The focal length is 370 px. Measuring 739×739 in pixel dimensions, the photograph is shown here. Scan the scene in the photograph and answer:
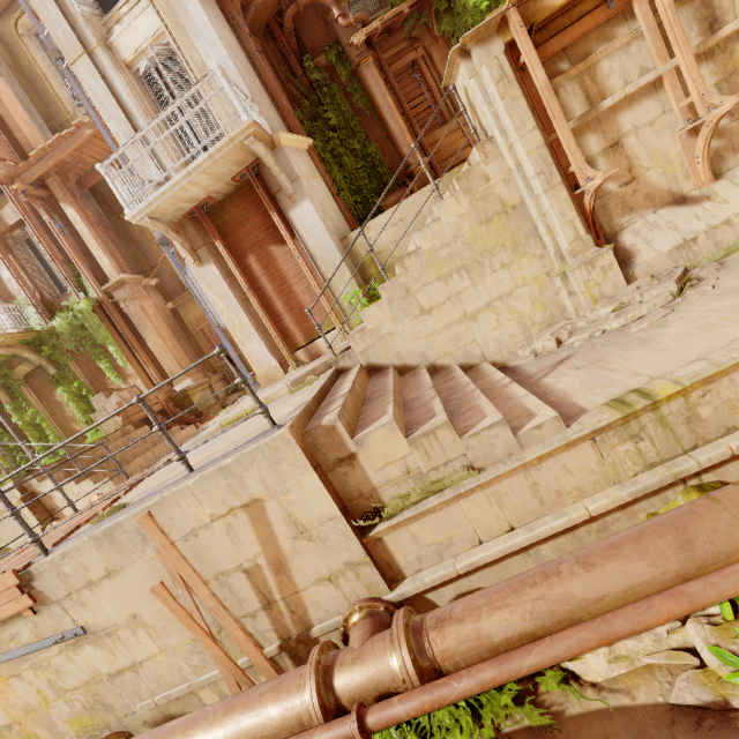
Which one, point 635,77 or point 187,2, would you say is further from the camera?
point 187,2

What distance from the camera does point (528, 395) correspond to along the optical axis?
4.25 meters

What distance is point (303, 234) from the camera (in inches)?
327

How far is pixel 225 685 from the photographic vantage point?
4.18 meters

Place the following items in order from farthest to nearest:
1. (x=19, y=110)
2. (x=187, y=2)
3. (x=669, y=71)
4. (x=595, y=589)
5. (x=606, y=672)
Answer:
(x=19, y=110)
(x=187, y=2)
(x=669, y=71)
(x=606, y=672)
(x=595, y=589)

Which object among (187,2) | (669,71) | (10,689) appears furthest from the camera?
(187,2)

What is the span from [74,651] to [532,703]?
494 cm

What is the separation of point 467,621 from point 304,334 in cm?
726

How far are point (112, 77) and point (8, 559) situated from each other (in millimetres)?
9814

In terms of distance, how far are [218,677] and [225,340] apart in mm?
7082

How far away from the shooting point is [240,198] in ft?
28.5

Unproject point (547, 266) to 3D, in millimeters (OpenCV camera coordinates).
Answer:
(2895, -1677, 5996)

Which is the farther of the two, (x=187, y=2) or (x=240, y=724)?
(x=187, y=2)

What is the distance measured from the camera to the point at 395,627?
10.8 feet

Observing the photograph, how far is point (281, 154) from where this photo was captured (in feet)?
26.1

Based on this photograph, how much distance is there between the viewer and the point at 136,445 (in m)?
9.60

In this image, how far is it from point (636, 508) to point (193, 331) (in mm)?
15299

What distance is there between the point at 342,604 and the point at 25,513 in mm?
8576

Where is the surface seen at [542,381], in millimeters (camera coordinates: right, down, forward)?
(2305, 162, 4934)

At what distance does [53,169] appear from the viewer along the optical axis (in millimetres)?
12484

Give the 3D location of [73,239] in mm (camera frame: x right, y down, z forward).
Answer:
(-10527, -4617, 13133)

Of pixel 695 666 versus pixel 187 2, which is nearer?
pixel 695 666

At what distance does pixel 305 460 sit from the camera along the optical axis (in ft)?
11.7
